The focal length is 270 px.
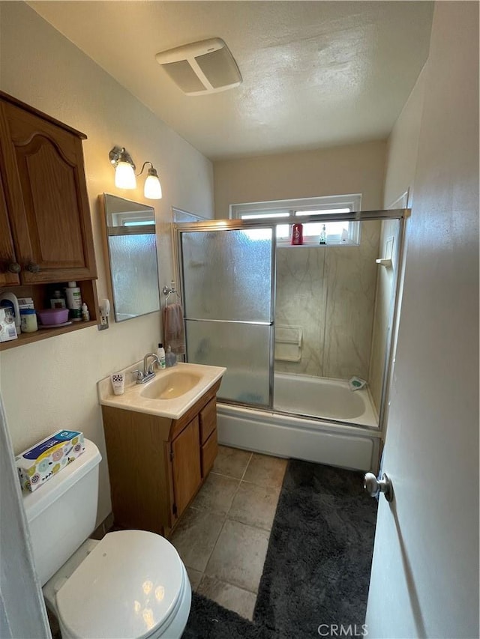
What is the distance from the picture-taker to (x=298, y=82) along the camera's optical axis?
1529 millimetres

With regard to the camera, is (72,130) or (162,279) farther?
(162,279)

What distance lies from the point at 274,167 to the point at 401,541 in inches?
110

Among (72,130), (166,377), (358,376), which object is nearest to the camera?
(72,130)

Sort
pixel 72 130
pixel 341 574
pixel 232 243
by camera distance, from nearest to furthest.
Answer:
1. pixel 72 130
2. pixel 341 574
3. pixel 232 243

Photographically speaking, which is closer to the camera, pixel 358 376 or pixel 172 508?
pixel 172 508

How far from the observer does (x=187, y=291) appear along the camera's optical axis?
2367 mm

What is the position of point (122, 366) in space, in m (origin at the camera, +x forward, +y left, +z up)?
(1.66, 0.73, -0.29)

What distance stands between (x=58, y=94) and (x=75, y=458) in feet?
5.26

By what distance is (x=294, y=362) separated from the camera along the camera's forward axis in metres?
3.00

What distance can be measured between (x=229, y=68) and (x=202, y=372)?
1746 mm

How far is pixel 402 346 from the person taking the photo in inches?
29.4

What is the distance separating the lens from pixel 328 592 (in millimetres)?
1298

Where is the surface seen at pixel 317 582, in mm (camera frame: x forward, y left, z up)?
(1340, -387, -1314)

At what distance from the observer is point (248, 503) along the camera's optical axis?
1787 millimetres

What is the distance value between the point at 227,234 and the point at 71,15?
4.51 feet

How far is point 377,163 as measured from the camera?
2.35 meters

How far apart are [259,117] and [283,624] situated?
2.87m

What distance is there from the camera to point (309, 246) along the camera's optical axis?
2.72 metres

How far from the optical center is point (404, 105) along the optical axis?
5.75 ft

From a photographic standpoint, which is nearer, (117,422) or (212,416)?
(117,422)

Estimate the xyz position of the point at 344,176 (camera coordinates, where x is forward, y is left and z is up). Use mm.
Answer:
(2438, -950, 1301)

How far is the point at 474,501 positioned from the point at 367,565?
151 cm
